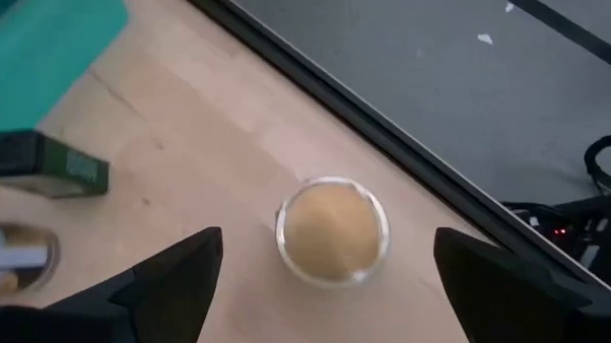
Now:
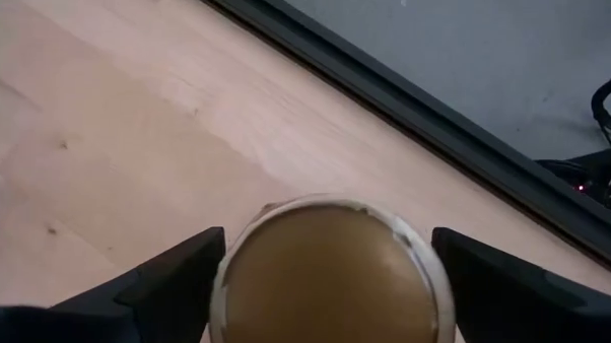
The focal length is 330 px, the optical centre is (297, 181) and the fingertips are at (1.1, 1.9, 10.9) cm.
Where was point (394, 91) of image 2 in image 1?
[398, 141]
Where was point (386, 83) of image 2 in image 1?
[391, 135]
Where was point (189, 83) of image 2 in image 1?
[249, 114]
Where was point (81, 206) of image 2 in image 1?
[168, 187]
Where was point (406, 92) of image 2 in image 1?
[407, 144]
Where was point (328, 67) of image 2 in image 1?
[349, 117]
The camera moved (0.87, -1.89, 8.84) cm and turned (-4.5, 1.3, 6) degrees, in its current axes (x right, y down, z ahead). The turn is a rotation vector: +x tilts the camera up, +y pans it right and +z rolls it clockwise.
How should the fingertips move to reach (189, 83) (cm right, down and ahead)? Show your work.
Same point in image 1: (249, 114)
Lens distortion: small
With the camera's turn undone = (249, 114) rotated by (4.5, -1.3, -6) degrees = (232, 92)
Parallax in x = 232 - 189 = 43 px
Pixels from centre = 232 - 297 = -65 px
Depth = (focal length * move right - pixels from centre * move ahead) / parallax = (330 * 0.87 - (-65) * 8.84) / 43 = (287.1 - (-574.6)) / 43 = 861.7 / 43 = 20.0 cm
Right of the camera = (x - centre x) * depth / focal length = (189 - 297) * 20.0 / 330 = -6.5 cm
Down from the camera = (y - centre y) * depth / focal length = (83 - 181) * 20.0 / 330 = -5.9 cm
From the fingertips = (right, down, depth) - fingertips = (-6.5, -5.9, 20.0) - (1.1, 1.9, 10.9) = (-7.6, -7.8, 9.1) cm
Between the fingers? no
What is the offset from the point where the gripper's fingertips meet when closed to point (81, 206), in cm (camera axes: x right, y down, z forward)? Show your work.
Same point in image 1: (168, 187)
Lens distortion: small
With the camera's turn undone = (168, 187) rotated by (4.5, -1.3, -6) degrees = (159, 175)
Parallax in x = 159 - 81 = 78 px
Pixels from centre = 159 - 297 = -138 px
Depth = (focal length * move right - pixels from centre * move ahead) / parallax = (330 * 0.87 - (-138) * 8.84) / 78 = (287.1 - (-1219.92)) / 78 = 1507.02 / 78 = 19.3 cm
Right of the camera ~ -12.8 cm
Down from the camera ~ 1.5 cm
From the fingertips = (right, down, depth) - fingertips = (-12.8, 1.5, 19.3) - (1.1, 1.9, 10.9) = (-13.9, -0.4, 8.4) cm
Between the fingers? no
